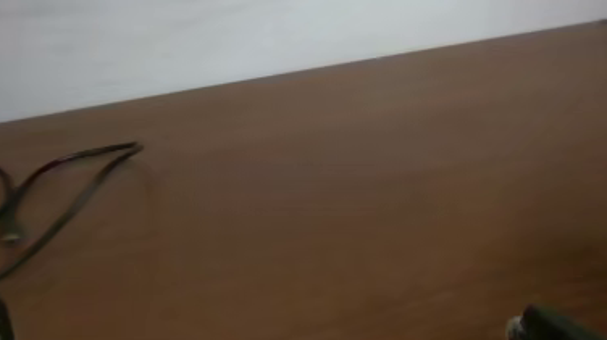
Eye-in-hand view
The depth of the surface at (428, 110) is 53.7cm.
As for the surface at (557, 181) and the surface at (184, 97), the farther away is the surface at (184, 97).
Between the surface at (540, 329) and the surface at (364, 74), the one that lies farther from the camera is the surface at (364, 74).
